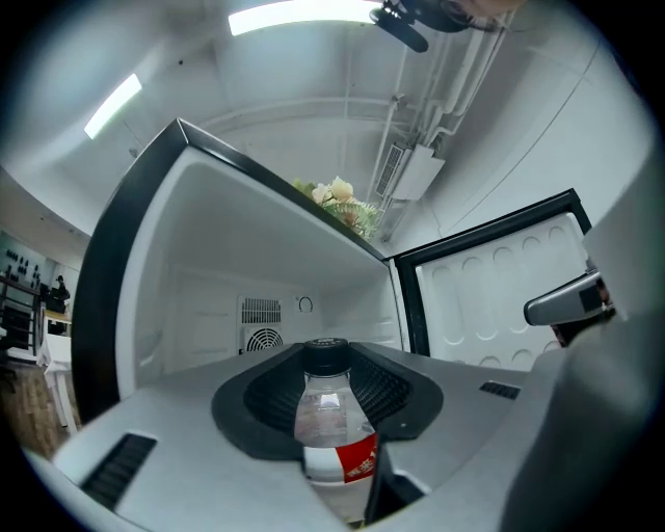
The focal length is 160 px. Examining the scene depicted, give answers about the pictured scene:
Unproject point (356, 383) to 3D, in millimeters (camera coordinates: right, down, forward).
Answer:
(16, 76, 86)

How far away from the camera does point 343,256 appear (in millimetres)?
238

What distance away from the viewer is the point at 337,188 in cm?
21.9

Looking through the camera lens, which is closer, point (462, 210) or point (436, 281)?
point (436, 281)

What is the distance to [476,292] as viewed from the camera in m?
0.215

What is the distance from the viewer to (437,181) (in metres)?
2.214

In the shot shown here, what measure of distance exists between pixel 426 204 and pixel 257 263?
3297mm

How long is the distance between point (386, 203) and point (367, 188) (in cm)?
48.9

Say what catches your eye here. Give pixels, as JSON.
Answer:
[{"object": "red label", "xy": [355, 460]}]

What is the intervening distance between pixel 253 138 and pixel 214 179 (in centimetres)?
270.1

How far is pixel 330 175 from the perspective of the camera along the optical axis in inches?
103.55

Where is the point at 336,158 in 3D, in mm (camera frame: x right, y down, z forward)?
(77, -1798, 2309)

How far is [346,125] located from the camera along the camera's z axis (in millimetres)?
1760

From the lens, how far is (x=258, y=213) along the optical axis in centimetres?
12.5

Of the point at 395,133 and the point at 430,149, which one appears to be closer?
the point at 430,149

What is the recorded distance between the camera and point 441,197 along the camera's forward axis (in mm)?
2211

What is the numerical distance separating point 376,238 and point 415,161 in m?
2.759

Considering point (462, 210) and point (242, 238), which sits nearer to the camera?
point (242, 238)
